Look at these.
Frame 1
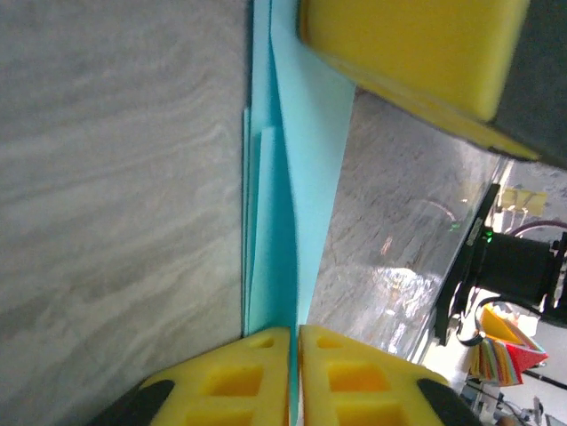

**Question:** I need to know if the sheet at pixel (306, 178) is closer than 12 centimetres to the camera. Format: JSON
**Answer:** {"answer": true}

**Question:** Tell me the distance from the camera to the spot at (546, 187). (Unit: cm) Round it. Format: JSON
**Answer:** {"answer_cm": 58}

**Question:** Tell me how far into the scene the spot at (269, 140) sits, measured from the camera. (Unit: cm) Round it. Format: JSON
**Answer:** {"answer_cm": 8}

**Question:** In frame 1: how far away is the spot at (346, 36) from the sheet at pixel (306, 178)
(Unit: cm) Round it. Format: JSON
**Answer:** {"answer_cm": 3}

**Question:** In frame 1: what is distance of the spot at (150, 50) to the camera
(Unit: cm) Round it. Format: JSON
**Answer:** {"answer_cm": 5}

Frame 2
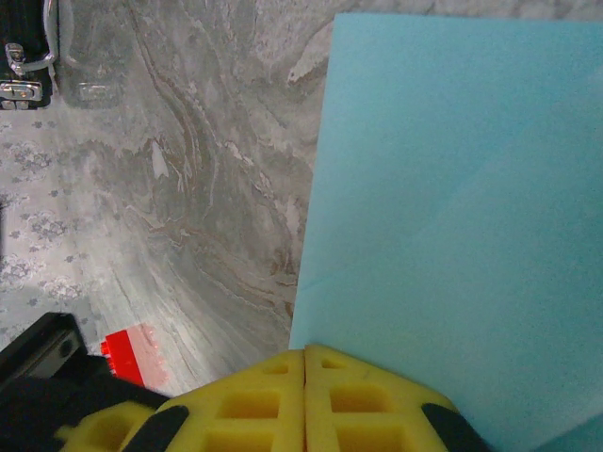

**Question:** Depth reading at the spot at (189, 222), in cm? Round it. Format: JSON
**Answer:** {"answer_cm": 16}

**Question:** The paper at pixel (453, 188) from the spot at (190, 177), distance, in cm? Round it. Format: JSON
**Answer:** {"answer_cm": 11}

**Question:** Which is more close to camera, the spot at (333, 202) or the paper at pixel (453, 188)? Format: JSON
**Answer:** {"answer": "paper at pixel (453, 188)"}

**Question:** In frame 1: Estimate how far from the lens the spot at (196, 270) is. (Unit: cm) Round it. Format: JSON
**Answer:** {"answer_cm": 7}

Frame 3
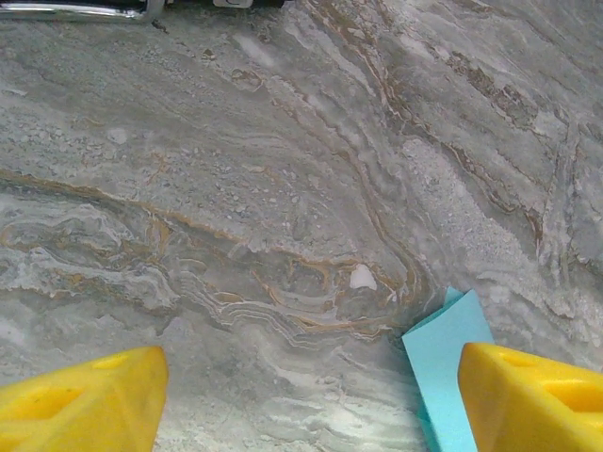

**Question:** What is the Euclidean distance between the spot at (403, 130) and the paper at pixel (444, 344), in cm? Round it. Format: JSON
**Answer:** {"answer_cm": 17}

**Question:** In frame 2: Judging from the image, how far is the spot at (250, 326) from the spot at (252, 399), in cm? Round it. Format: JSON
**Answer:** {"answer_cm": 6}

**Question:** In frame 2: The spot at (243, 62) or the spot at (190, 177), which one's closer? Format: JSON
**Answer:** {"answer": "spot at (243, 62)"}

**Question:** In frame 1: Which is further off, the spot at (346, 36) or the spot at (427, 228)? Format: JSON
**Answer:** {"answer": "spot at (427, 228)"}

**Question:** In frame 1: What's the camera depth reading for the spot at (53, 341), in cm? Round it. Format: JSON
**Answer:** {"answer_cm": 5}

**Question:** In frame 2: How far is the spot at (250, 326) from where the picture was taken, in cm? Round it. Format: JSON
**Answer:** {"answer_cm": 13}

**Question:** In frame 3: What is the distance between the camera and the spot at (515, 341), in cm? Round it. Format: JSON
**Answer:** {"answer_cm": 30}

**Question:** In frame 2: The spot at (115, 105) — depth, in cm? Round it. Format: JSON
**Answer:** {"answer_cm": 22}

